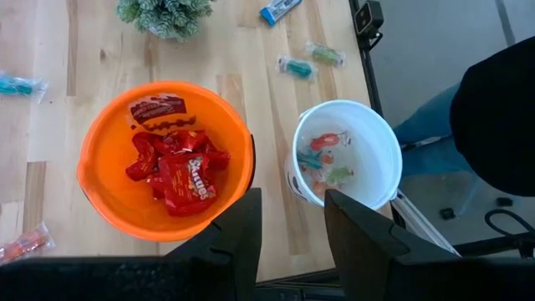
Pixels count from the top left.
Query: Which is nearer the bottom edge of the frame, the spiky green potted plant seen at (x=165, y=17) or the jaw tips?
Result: the jaw tips
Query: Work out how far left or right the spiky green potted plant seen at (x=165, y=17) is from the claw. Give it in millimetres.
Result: 147 mm left
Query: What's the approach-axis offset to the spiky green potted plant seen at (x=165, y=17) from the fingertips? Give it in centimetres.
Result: about 29.4 cm
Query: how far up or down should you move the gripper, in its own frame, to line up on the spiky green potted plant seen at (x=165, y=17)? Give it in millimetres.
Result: 103 mm up
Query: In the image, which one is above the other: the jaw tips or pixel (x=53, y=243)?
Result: the jaw tips
